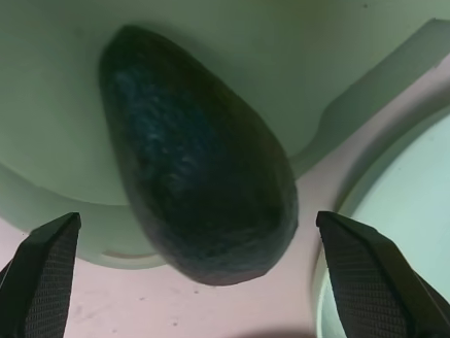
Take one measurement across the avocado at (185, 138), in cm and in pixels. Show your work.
Physical size ≈ 9.9 cm
Opposite edges: (124, 25), (259, 276)
Size in pixels = sqrt((259 - 124)^2 + (276 - 25)^2) = 285 px
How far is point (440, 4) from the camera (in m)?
0.171
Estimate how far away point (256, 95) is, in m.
0.167
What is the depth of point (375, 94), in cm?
18.1
